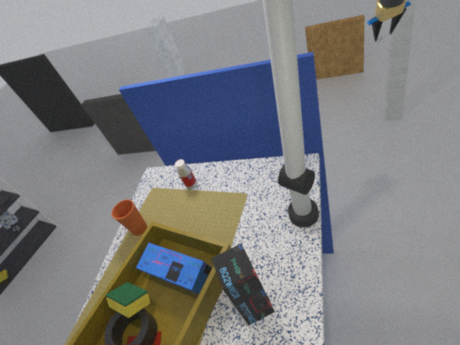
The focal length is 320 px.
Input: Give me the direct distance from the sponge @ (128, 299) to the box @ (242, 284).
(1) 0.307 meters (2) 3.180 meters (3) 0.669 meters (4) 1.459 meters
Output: 1
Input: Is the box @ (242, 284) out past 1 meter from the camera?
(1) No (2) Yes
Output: 1
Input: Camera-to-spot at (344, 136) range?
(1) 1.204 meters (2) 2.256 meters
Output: 2
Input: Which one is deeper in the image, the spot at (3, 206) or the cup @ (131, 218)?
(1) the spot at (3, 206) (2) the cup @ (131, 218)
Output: 1
